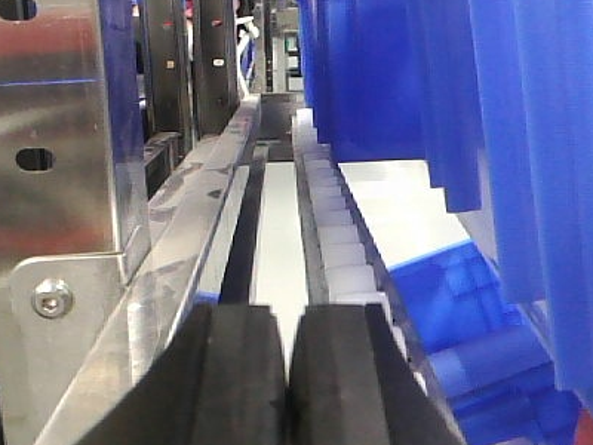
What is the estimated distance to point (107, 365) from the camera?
21.4cm

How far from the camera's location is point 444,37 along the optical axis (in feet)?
1.155

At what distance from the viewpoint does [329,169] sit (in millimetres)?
525

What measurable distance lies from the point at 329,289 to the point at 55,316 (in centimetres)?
11.2

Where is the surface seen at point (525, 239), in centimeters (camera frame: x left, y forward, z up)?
(-7.7, 25.6, -0.5)

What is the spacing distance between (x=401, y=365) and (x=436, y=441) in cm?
1.5

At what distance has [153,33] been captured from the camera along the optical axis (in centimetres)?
80.1

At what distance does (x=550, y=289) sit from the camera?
228 mm

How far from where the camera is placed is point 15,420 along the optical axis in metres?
0.279

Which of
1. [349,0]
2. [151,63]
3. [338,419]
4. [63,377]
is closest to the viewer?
[338,419]

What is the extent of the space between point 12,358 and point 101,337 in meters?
0.065

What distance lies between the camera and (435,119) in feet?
1.440

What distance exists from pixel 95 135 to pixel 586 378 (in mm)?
168

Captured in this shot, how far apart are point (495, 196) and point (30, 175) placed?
0.164 meters

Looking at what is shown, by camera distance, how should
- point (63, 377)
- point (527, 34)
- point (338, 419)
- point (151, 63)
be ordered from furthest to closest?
point (151, 63), point (63, 377), point (527, 34), point (338, 419)

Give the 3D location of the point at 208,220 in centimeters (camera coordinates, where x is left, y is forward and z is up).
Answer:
(4.5, 37.1, 0.1)

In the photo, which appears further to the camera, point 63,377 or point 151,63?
point 151,63

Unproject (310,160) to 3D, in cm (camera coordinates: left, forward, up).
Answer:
(-1.0, 57.1, 4.8)

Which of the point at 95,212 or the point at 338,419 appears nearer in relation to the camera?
the point at 338,419

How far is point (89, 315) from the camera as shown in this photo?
262mm

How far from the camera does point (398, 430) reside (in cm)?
8.3
